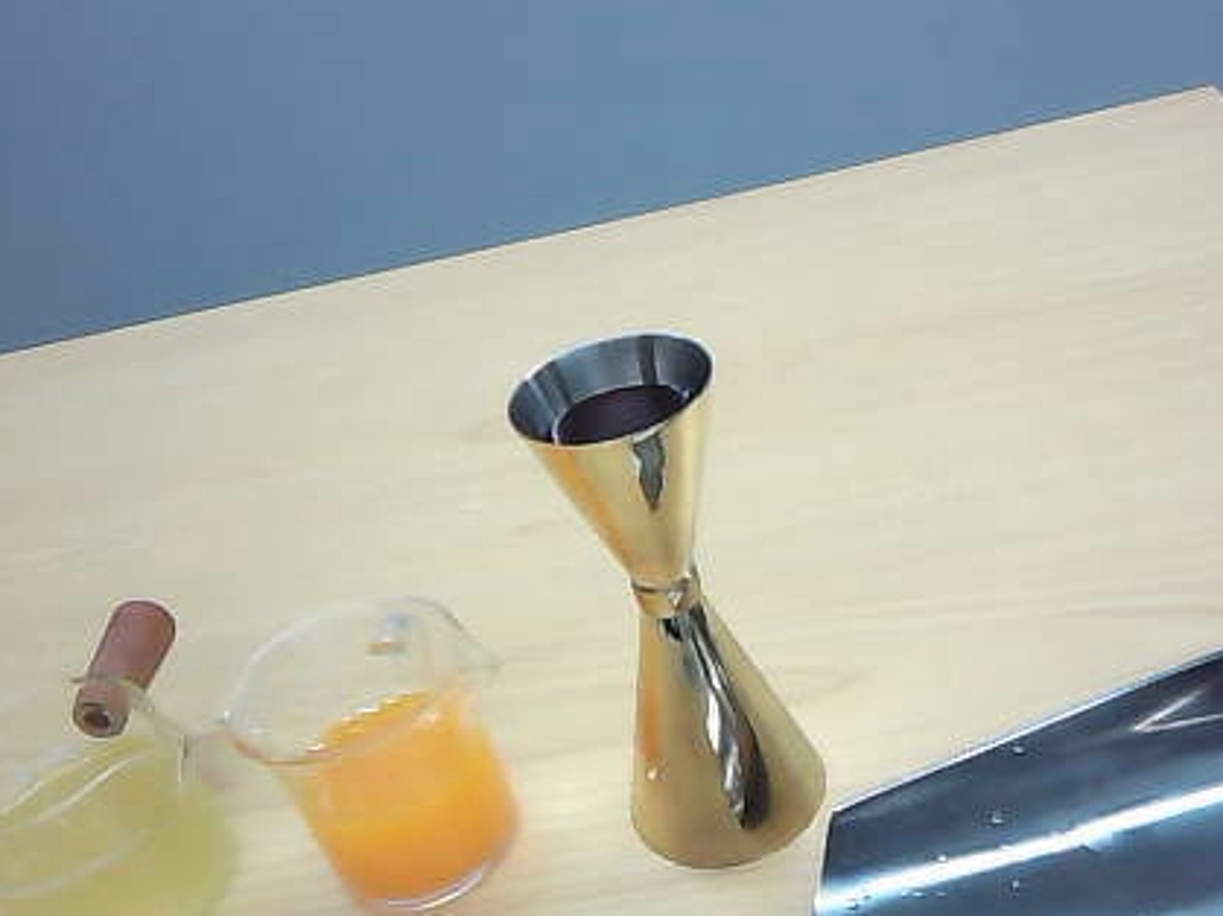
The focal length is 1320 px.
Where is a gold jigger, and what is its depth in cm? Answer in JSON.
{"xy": [614, 415], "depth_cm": 27.5}
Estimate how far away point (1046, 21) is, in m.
1.64
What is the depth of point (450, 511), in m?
0.49
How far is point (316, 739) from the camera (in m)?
0.34
